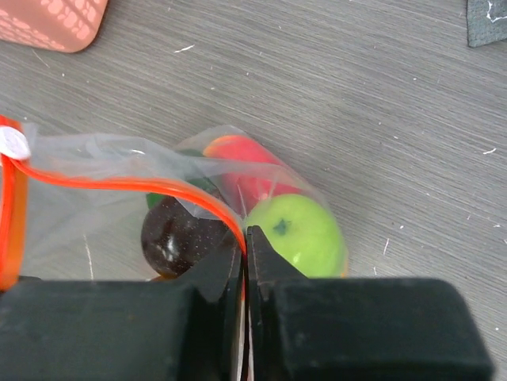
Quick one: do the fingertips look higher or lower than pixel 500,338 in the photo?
Higher.

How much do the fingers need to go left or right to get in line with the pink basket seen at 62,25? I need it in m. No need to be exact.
0.20 to the left

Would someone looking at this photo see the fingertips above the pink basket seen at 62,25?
No.

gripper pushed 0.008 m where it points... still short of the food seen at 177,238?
Yes.

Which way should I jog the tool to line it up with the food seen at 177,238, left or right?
left

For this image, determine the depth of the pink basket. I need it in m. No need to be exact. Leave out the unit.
0.33

